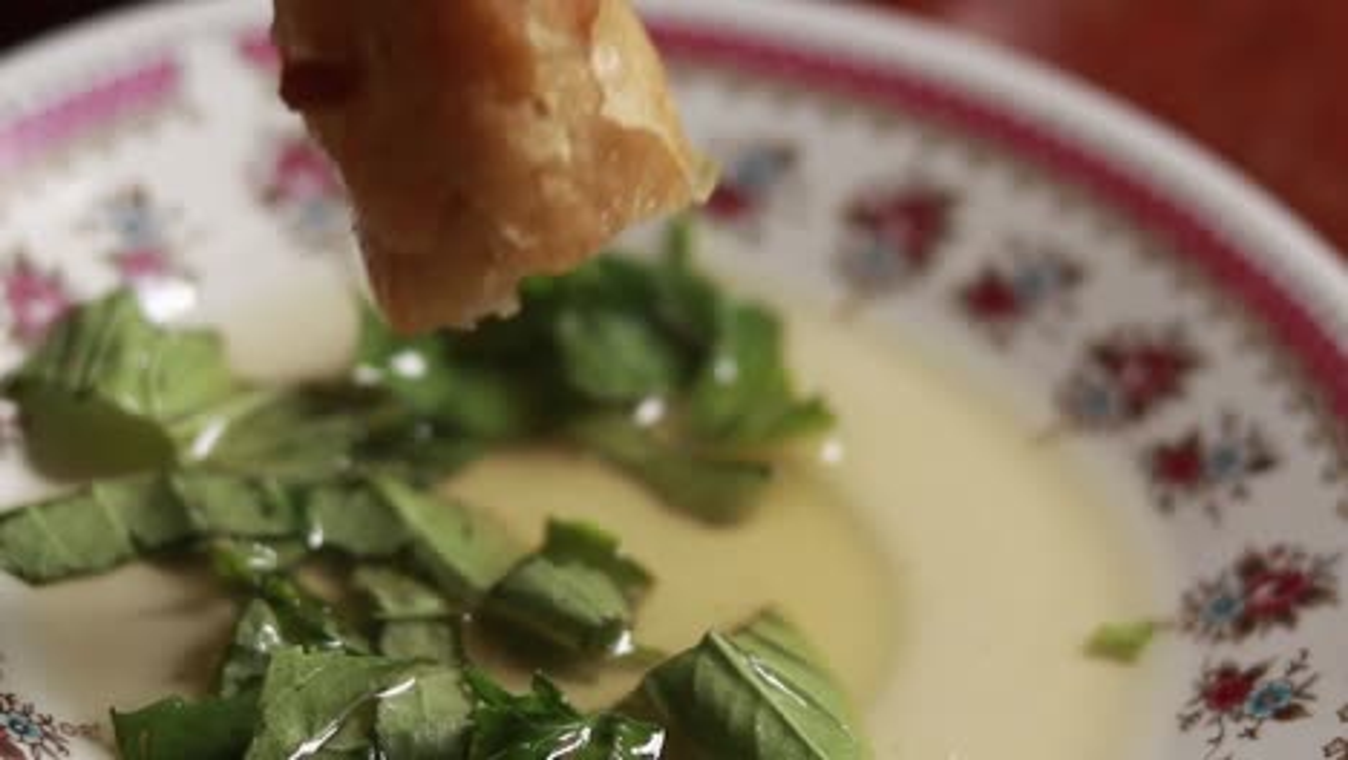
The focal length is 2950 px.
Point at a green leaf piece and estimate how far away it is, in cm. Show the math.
Position in the image: (675, 467)
Edge pixels: (571, 427), (756, 502)
Apparent span = √((756 − 571)² + (502 − 427)²) = 200 px
True span ≈ 2.6 cm
Depth = focal length × true span ÷ apparent span = 2950 × 2.6 ÷ 200 = 38.4 cm
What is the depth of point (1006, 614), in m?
0.371
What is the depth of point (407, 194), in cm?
31.8
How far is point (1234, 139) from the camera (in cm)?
45.9
